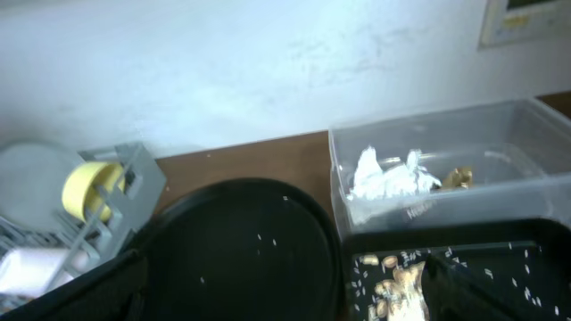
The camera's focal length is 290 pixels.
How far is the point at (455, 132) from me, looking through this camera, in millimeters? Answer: I'd say 557 millimeters.
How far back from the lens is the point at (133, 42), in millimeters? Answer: It's 556 millimeters away.
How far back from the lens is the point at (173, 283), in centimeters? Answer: Roughly 43.7 centimeters.
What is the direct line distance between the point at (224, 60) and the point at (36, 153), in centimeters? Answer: Around 39.5 centimeters, point to point.
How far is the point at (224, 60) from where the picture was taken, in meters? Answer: Looks like 0.575 meters.
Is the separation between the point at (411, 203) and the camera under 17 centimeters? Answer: nope
